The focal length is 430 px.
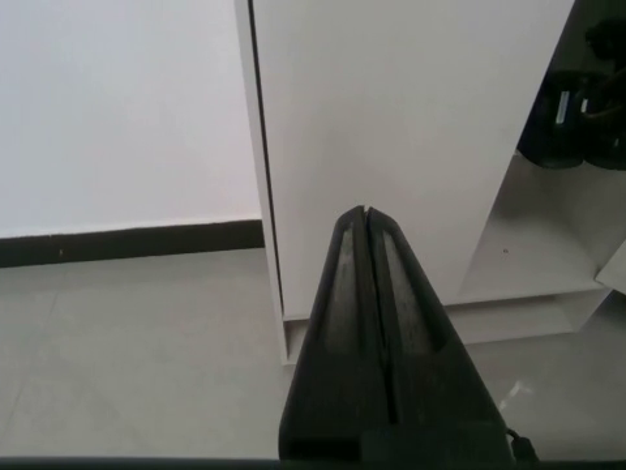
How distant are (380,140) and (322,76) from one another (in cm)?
7.1

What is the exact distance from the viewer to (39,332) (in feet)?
1.989

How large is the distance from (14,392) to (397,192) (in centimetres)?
55.2

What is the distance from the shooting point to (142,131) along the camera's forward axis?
554mm

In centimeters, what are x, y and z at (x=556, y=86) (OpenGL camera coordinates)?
(23.0, 14.0, -38.8)

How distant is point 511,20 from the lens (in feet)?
0.895

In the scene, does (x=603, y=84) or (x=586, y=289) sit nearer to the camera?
(x=603, y=84)

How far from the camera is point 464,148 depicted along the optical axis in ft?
1.126

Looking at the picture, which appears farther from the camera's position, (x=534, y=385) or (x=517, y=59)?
(x=534, y=385)

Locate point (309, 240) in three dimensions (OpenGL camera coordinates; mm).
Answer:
(-3, -6, -397)

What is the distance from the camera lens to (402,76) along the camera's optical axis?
29.3 centimetres

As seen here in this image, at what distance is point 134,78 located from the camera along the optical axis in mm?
509

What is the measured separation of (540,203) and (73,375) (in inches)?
27.51

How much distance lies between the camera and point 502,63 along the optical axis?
0.294 metres

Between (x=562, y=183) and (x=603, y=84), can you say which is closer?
(x=603, y=84)

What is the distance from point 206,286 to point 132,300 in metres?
0.109

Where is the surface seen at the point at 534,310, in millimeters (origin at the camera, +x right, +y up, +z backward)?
(331, -112, -613)

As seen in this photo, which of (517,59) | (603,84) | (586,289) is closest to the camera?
(517,59)

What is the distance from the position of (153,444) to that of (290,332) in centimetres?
21.2

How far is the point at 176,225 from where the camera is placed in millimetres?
655

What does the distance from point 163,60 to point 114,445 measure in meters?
0.464

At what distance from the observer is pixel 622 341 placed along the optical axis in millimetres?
600

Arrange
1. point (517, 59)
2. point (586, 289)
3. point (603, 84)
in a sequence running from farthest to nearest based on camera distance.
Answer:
point (586, 289)
point (603, 84)
point (517, 59)
